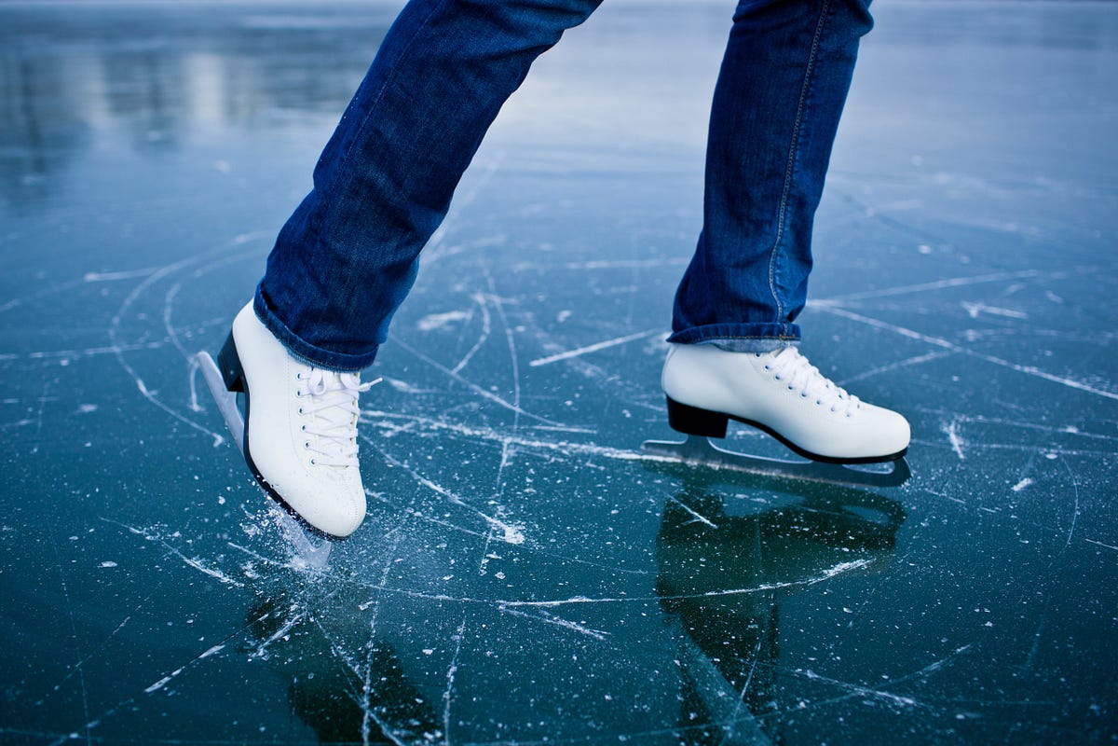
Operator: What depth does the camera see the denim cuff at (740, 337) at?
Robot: 4.8 feet.
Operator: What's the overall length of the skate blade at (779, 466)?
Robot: 0.9 feet.
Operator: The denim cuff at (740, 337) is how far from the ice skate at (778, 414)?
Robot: 0.3 feet.
